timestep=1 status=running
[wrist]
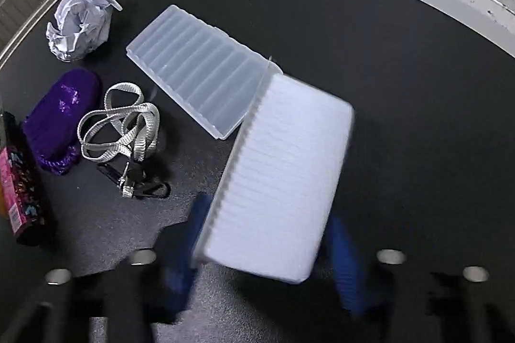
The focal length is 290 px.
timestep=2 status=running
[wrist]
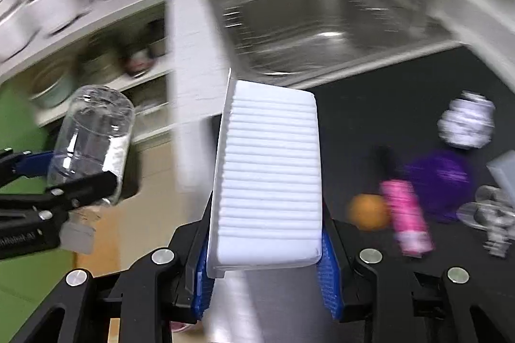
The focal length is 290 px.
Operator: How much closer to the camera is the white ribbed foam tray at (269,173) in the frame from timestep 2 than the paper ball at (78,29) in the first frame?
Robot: 0.074 m
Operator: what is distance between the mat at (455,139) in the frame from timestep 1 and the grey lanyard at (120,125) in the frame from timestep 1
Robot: 0.197 m
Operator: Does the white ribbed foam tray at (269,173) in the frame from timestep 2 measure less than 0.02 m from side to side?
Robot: no
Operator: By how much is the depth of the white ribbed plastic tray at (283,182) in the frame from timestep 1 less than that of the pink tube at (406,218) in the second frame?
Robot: 0.141 m
